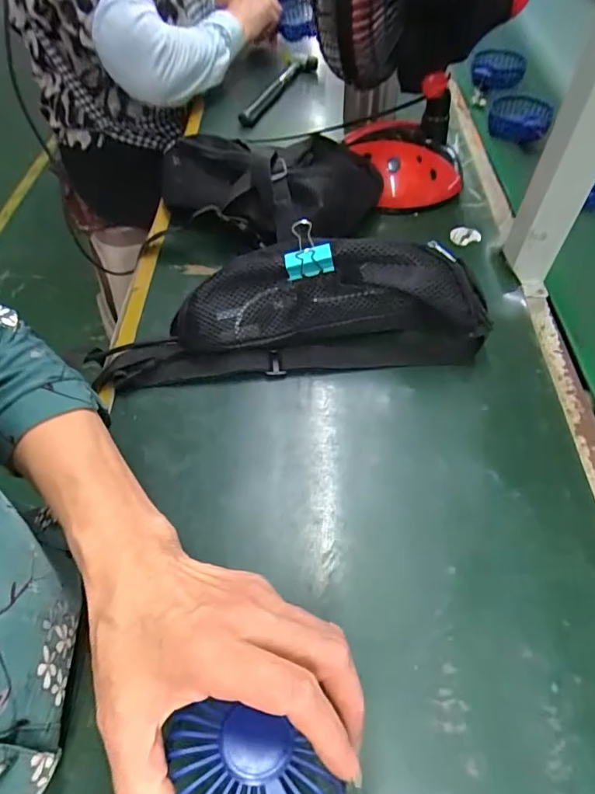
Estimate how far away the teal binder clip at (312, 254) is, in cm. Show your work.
Endpoints: (305, 219), (305, 278)
True span ≈ 5.3 cm
Span in pixels = 278 - 219 = 59 px
Focal length ≈ 480 px
Distance = focal length · true span / span in pixels = 480 · 5.3 / 59 = 43.1 cm
